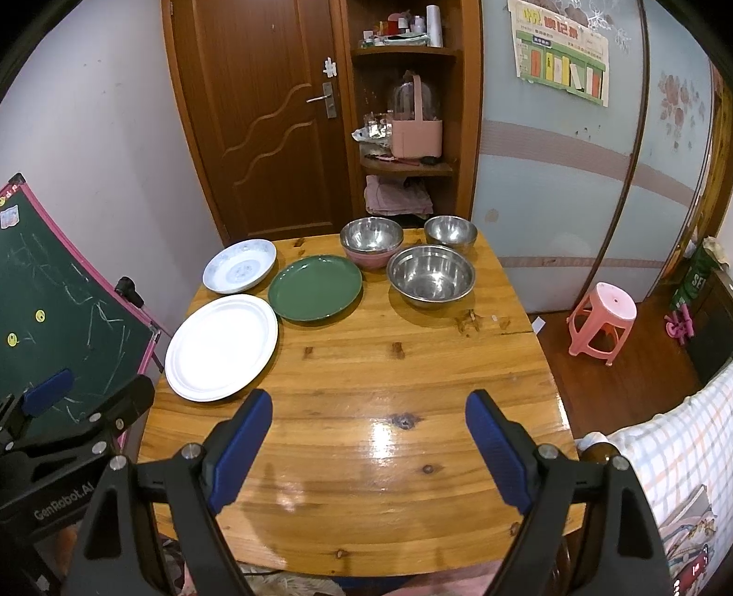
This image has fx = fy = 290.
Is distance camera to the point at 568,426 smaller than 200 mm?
no

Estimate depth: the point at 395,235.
approximately 542 mm

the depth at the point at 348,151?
approximately 1332 mm

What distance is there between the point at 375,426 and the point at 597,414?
approximately 1194 mm

